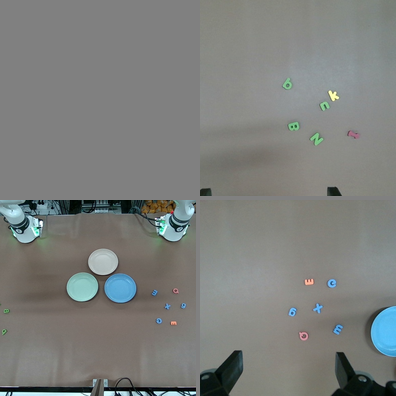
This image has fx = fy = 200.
> gripper has to go right for the green letters at (293, 127)?
yes
> By how much should the gripper move forward to bring its tips level with the green letters at (293, 127)?
approx. 44.4 cm
